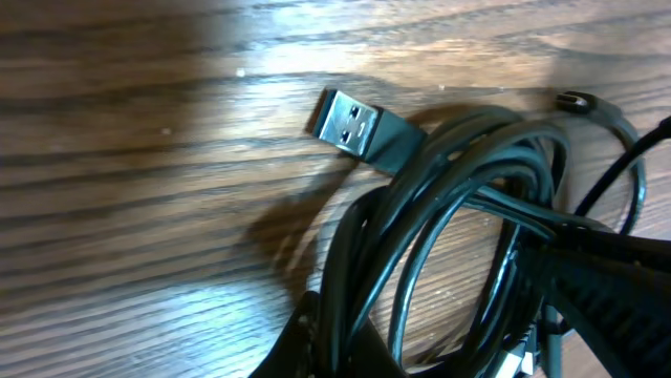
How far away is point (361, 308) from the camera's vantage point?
0.079 meters

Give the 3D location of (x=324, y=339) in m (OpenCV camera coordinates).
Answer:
(-0.003, 0.032, 0.073)

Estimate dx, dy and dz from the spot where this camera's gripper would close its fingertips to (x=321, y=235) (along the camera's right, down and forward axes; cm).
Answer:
(-0.4, -2.0, 0.3)

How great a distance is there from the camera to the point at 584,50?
0.372 feet

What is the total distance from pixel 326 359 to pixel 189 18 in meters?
0.072

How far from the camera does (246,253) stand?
9.0 cm

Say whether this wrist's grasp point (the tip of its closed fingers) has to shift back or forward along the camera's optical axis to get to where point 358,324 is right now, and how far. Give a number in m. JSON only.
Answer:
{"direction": "back", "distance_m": 0.023}

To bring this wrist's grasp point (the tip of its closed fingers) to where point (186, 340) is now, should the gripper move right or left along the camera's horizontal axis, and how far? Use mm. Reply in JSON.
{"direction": "left", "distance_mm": 41}

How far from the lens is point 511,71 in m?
0.103

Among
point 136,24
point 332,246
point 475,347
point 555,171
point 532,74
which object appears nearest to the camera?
point 136,24

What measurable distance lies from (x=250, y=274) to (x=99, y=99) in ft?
0.179

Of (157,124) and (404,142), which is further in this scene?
(404,142)

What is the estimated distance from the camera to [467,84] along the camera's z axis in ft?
0.322

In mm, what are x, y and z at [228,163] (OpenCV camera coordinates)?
(-25, -6, 78)

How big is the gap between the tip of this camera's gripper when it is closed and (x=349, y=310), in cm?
1.8

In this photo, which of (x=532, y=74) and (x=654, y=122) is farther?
(x=654, y=122)

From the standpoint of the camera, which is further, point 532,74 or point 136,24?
point 532,74

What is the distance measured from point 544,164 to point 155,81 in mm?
118

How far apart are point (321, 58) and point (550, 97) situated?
8.7 cm

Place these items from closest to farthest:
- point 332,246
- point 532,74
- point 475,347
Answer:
point 332,246
point 532,74
point 475,347

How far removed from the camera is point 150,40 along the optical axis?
6.2cm

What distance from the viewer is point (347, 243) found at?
0.277ft

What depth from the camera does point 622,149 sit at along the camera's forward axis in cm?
15.1

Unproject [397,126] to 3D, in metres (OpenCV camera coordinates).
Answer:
(0.016, -0.017, 0.091)

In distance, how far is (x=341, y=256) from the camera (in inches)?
3.25

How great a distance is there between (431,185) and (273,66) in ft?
0.162

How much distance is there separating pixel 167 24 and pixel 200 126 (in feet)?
0.065
